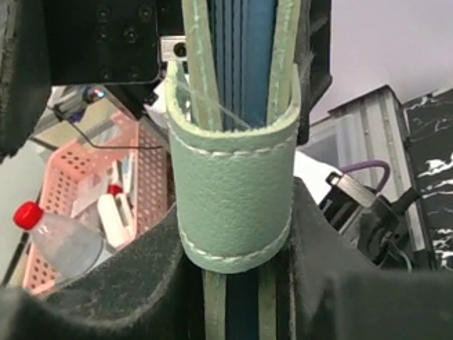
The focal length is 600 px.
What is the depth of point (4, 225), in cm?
264.3
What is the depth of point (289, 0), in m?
0.079
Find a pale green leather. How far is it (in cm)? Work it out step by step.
Pixel: (232, 165)
Edge pixels: (174, 166), (292, 176)
Size in the image = √((292 - 174)² + (176 - 166)²) = 118 px
Physical size ≈ 1.7 cm
Distance from the camera = focal length × physical size / size in the image = 600 × 1.7 / 118 = 8.6 cm
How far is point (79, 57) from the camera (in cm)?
21.4
